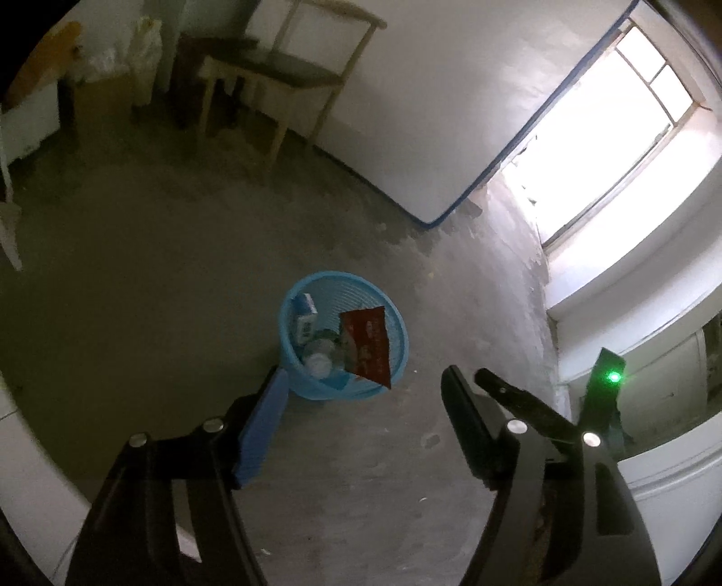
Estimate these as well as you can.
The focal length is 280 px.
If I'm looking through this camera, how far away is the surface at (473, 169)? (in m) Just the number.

0.953

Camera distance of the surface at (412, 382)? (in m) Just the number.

0.766

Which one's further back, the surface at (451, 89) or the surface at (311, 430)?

surface at (451, 89)

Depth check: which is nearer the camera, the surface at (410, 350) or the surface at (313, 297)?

surface at (313, 297)

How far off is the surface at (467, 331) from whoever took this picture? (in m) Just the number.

0.991

